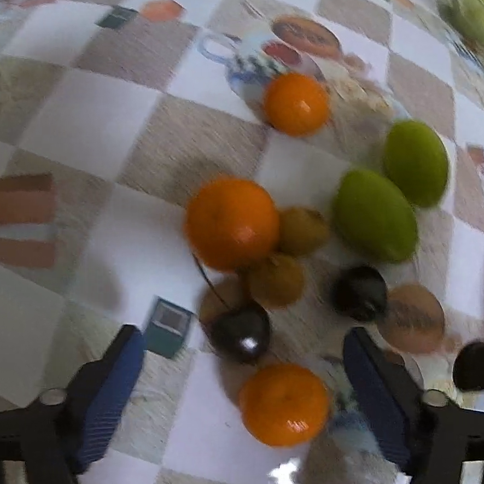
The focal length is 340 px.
Do you know how wide the dark plum is?
[A] 1.3 centimetres
[B] 2.7 centimetres
[C] 5.5 centimetres
[D] 11.2 centimetres
[B]
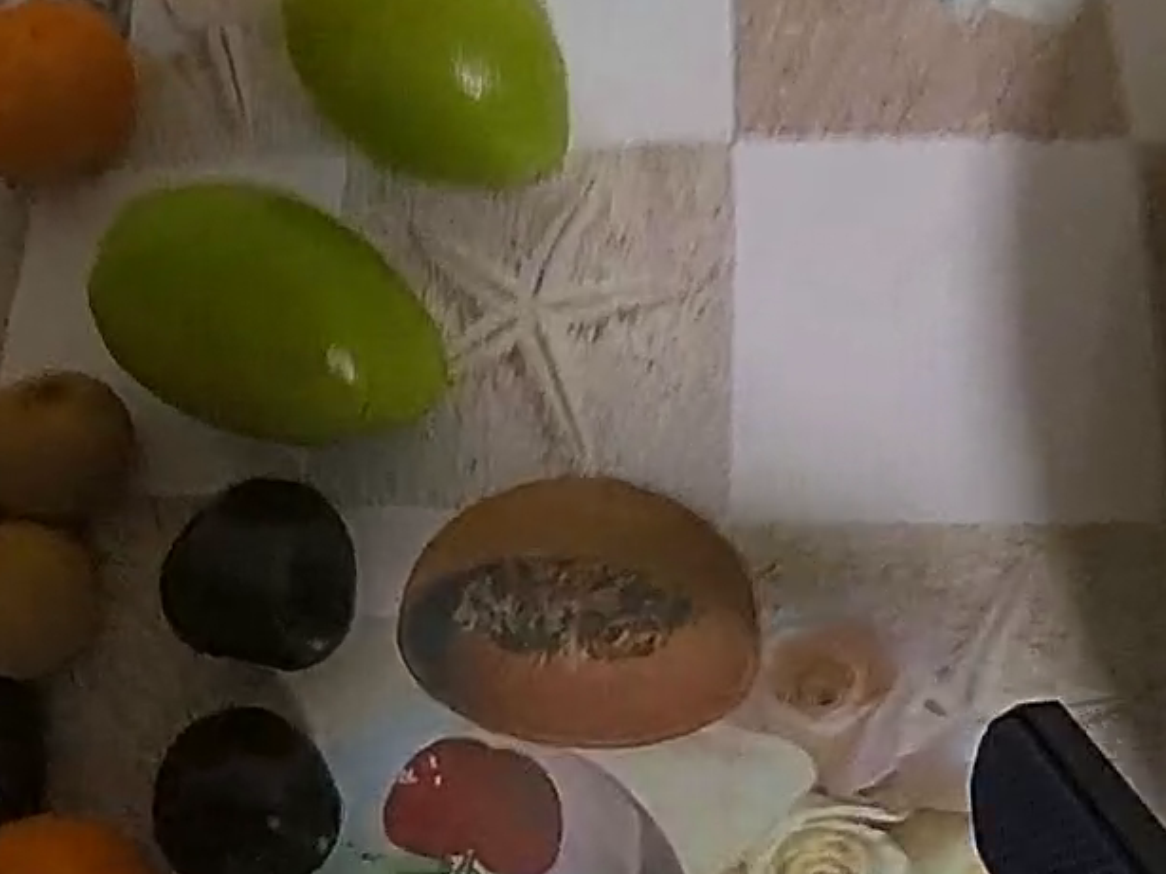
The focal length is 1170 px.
Do you know how wide one of the fruits is?
[A] 3.5 centimetres
[B] 1.6 centimetres
[A]
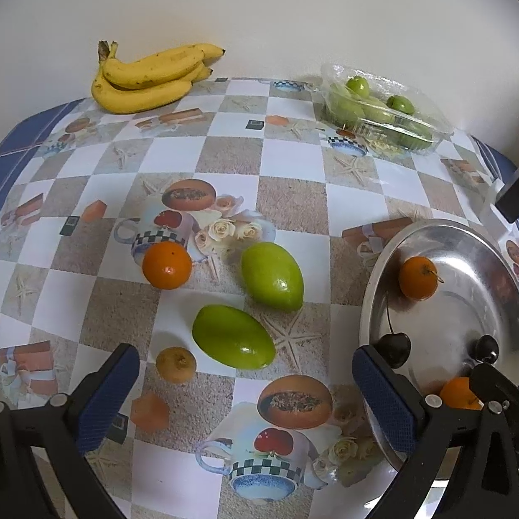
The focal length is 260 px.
Do you know how wide the small orange is?
[A] 2.5 centimetres
[B] 3.5 centimetres
[B]
